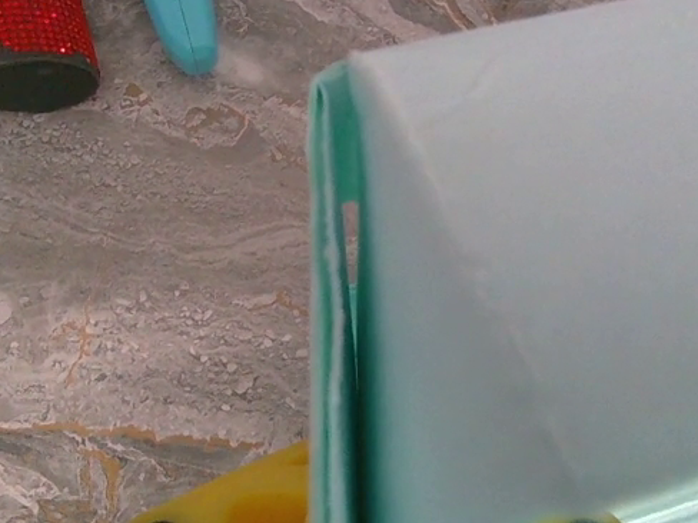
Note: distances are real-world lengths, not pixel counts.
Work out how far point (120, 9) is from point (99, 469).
15.9 cm
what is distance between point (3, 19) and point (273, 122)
8.8 cm
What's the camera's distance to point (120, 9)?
20.1 cm
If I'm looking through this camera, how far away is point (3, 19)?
15.7 cm
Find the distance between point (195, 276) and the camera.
19.5 cm
